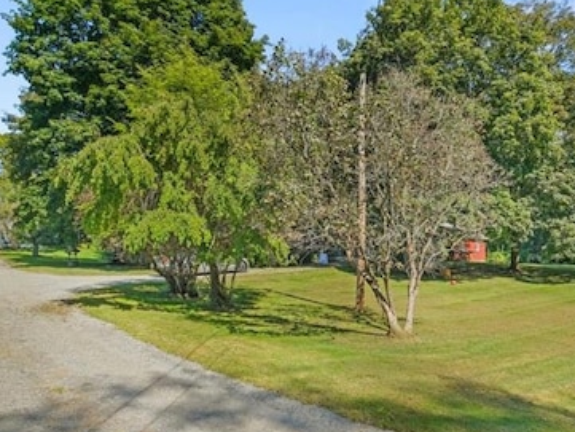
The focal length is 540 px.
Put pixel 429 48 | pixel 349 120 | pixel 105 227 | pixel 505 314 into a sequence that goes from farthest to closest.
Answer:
pixel 429 48 > pixel 505 314 > pixel 105 227 > pixel 349 120

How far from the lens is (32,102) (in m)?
24.2

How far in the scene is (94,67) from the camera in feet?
80.3

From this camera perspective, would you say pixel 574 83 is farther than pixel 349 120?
Yes

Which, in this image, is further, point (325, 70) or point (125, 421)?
point (325, 70)

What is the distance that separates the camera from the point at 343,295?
1870 centimetres

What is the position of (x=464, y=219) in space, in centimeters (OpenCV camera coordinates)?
(353, 6, 1045)

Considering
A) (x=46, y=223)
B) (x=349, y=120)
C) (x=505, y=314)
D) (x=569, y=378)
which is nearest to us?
(x=569, y=378)

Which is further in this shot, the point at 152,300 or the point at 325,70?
the point at 152,300

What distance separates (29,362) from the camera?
750cm

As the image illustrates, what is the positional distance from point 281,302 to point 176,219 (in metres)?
6.05

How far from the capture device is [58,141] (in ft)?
78.6

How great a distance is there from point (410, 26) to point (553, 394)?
18452 millimetres

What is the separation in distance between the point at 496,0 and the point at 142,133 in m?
17.3

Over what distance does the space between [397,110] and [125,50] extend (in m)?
17.8

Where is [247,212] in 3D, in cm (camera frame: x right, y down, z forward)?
(-83, -5, 1185)

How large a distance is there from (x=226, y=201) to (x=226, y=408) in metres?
6.51

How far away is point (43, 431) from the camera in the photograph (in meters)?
4.85

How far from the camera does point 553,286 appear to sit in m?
21.5

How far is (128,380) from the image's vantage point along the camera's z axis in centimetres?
666

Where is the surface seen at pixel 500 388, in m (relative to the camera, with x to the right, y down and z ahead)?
(2.96, 2.38, 7.05)

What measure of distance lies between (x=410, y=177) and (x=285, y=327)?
167 inches

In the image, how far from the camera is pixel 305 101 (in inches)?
404
